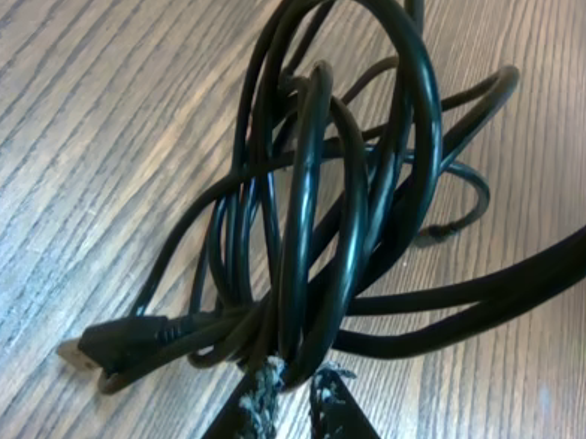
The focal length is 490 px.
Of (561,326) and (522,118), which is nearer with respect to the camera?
(561,326)

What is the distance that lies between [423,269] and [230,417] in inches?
8.46

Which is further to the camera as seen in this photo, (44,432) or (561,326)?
(561,326)

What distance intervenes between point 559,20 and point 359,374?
0.39 metres

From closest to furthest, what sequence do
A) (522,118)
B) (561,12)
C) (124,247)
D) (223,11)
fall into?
(124,247) < (223,11) < (522,118) < (561,12)

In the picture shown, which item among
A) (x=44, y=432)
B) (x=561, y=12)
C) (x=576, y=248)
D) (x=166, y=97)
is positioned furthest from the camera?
(x=561, y=12)

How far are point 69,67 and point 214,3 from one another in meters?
0.09

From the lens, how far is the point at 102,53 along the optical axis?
0.730ft

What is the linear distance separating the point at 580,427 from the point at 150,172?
0.29 metres

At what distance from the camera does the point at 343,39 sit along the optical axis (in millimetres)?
298

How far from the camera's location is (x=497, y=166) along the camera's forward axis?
12.92 inches

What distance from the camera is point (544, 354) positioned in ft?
0.96

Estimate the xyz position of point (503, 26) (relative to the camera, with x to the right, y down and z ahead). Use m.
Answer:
(0.171, -0.157, 0.390)

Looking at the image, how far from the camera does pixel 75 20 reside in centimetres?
22.2

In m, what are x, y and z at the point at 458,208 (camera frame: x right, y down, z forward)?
(0.101, -0.007, 0.297)

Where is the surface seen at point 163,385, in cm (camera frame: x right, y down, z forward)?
(-5.0, 6.5, 18.9)

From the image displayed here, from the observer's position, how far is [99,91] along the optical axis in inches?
8.49

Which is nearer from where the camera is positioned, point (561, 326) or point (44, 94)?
point (44, 94)

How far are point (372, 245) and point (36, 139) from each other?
0.17 m

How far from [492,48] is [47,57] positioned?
0.31 metres

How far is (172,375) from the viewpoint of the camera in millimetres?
192

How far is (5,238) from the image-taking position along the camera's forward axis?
0.18 meters

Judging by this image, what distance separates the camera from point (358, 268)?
0.280ft
